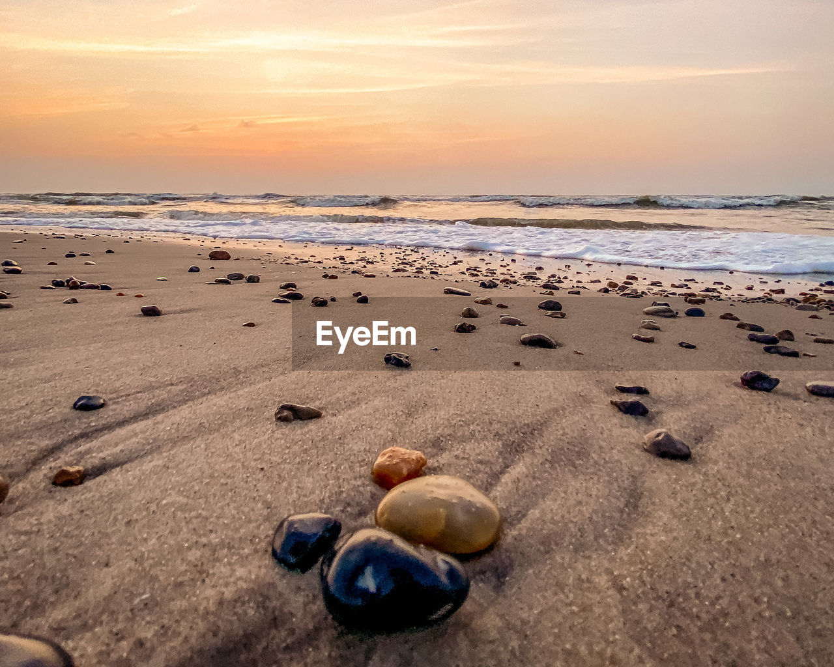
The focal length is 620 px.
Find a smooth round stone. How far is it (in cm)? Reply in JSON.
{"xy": [389, 583], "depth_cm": 23.9}
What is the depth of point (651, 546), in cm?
29.2
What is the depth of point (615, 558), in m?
0.28
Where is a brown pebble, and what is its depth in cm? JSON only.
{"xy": [398, 466], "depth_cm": 33.7}
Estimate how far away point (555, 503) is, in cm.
32.7
